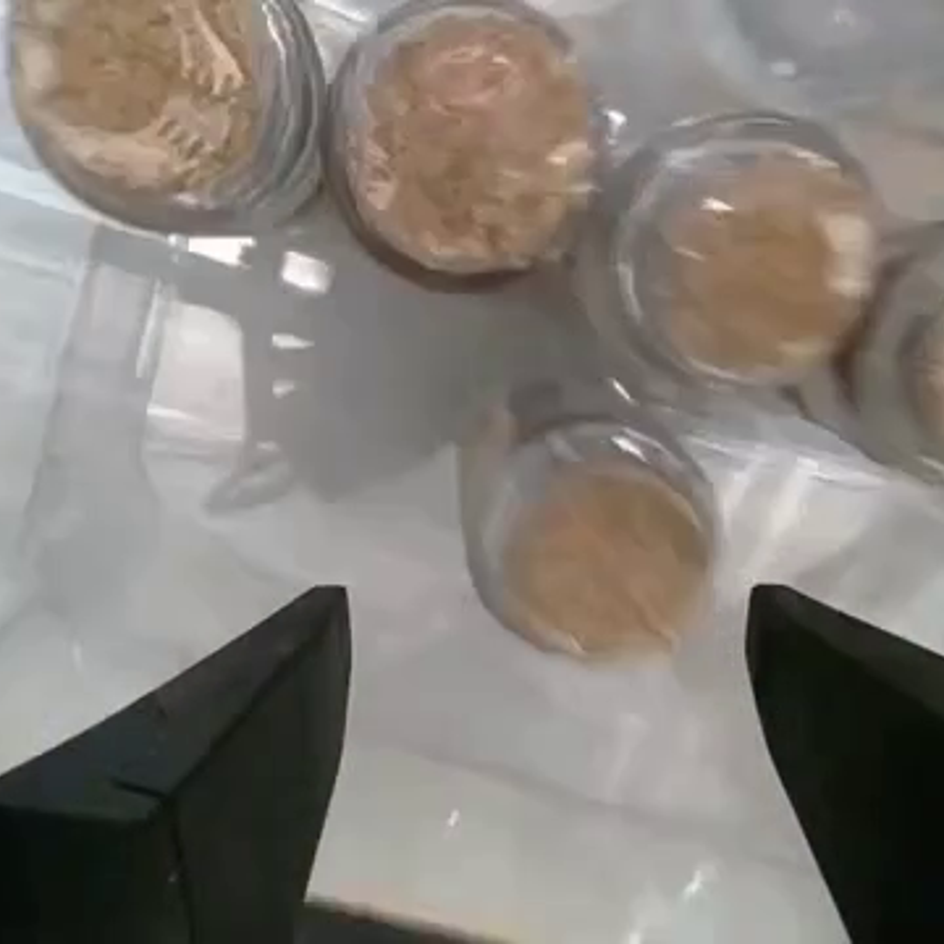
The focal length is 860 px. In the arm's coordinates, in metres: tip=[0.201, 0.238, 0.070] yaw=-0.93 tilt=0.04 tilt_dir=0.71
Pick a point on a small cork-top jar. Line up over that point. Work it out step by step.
Small cork-top jar: at (732, 247)
Where the gripper would land: (546, 580)
Gap right in the image ≈ 0.024 m
Gap up in the image ≈ 0.046 m
Image right, in the arm's axes = (cos(yaw), sin(yaw)) = (cos(-0.93), sin(-0.93)) = (0.598, -0.802)
Image up, in the arm's axes = (-sin(yaw), cos(yaw)) = (0.802, 0.598)
Move = gap right × image right + gap up × image up = 0.024 × (0.598, -0.802) + 0.046 × (0.802, 0.598) = (0.051, 0.008) m
New position = tip + move = (0.201, 0.238) + (0.051, 0.008) = (0.252, 0.246) m
Distance to move = √(0.051² + 0.008²) = 0.052 m
Already lined up (within 0.02 m)? 0.052 ≥ 0.02, so no
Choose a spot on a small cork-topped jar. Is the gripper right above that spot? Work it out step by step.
Small cork-topped jar: at (465, 132)
Where the gripper would land: (546, 580)
Gap right in the image ≈ -0.012 m
Gap up in the image ≈ 0.060 m
Image right, in the arm's axes = (cos(yaw), sin(yaw)) = (cos(-0.93), sin(-0.93)) = (0.598, -0.802)
Image up, in the arm's axes = (-sin(yaw), cos(yaw)) = (0.802, 0.598)
Move = gap right × image right + gap up × image up = -0.012 × (0.598, -0.802) + 0.060 × (0.802, 0.598) = (0.041, 0.046) m
New position = tip + move = (0.201, 0.238) + (0.041, 0.046) = (0.242, 0.284) m
Distance to move = √(0.041² + 0.046²) = 0.062 m
Lined up (within 0.02 m)? 0.062 ≥ 0.02, so no
